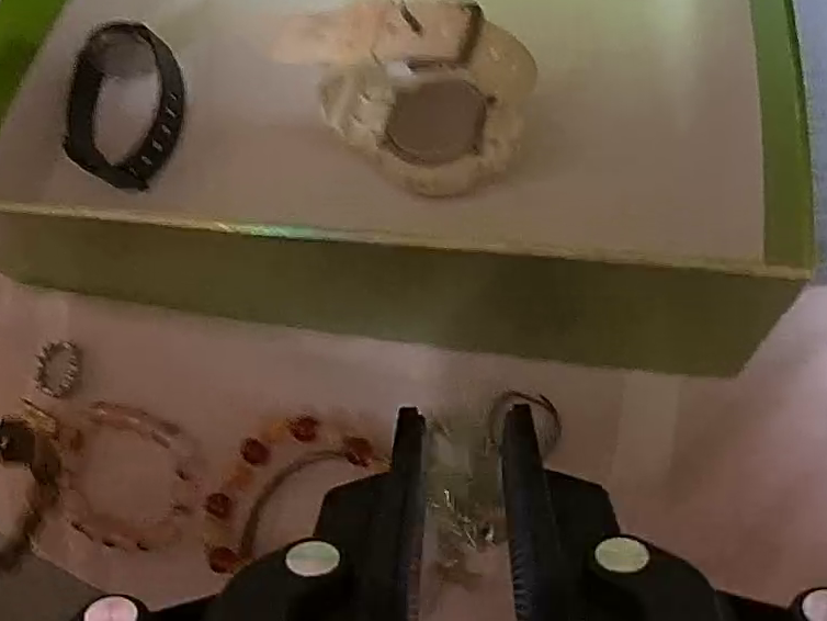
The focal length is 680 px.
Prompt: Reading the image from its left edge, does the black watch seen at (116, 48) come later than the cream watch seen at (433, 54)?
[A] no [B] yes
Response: A

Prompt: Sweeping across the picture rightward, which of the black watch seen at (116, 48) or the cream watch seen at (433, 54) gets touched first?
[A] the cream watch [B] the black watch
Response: B

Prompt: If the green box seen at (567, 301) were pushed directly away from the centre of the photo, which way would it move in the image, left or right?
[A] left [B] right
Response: B

